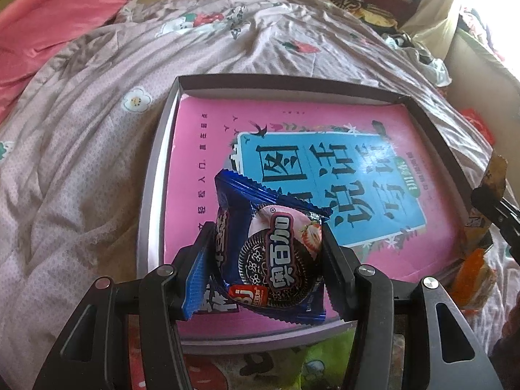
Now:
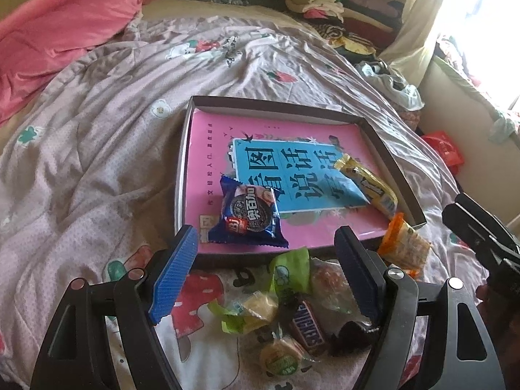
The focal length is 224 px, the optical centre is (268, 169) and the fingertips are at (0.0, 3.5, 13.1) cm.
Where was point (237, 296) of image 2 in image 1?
[247, 385]
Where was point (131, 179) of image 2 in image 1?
[93, 208]
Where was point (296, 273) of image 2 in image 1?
[335, 363]
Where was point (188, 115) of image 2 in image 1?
[171, 104]
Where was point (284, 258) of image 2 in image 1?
[319, 349]
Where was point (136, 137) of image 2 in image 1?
[100, 145]
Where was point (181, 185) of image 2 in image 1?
[156, 214]
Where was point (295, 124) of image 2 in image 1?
[326, 106]
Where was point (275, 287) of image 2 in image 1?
[302, 383]
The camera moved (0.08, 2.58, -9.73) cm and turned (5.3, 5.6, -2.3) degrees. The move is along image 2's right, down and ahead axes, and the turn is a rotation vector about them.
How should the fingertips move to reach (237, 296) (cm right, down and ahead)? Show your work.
In image 1: (247, 385)
Lens distortion: too large to triangulate
Depth: about 16.2 cm
Right of the camera: about -2.5 cm
Down from the camera: about 10.4 cm
Offset = (right, down, depth) - fingertips = (-2.5, 10.4, 16.2) - (0.0, 3.5, 13.1) = (-2.5, 6.9, 3.1) cm
If I closed now, would that point be between the fingertips? no
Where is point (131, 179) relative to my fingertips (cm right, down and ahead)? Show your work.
In image 1: (93, 208)
Lens distortion: too large to triangulate
Depth: about 21.2 cm
Right of the camera: about -15.0 cm
Down from the camera: about 1.1 cm
Offset = (right, down, depth) - fingertips = (-15.0, 1.1, 21.2) - (0.0, 3.5, 13.1) = (-15.0, -2.4, 8.1) cm
If I closed now, would that point be between the fingertips? no
